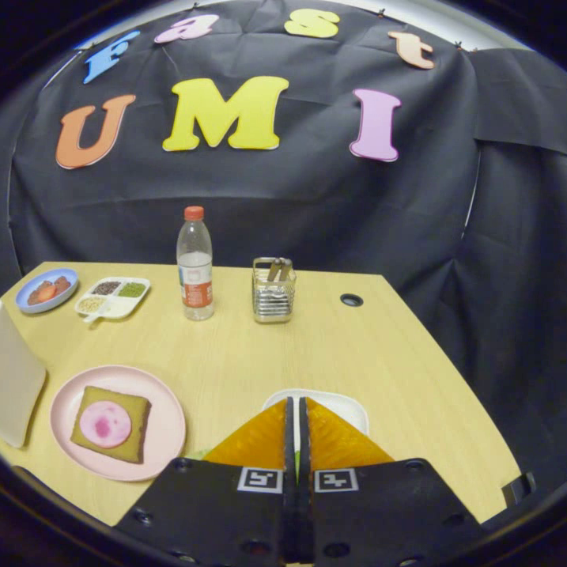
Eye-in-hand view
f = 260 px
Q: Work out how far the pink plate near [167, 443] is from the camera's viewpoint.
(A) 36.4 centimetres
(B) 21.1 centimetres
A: (B) 21.1 centimetres
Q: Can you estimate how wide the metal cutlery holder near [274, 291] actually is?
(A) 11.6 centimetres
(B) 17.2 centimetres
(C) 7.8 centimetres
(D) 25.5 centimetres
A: (C) 7.8 centimetres
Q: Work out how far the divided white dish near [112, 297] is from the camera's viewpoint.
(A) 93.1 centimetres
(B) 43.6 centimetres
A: (B) 43.6 centimetres
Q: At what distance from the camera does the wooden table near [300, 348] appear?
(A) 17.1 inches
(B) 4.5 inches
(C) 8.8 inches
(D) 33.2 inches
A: (A) 17.1 inches
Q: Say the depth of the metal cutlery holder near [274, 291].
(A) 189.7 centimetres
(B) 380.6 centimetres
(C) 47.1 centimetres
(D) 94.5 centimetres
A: (C) 47.1 centimetres
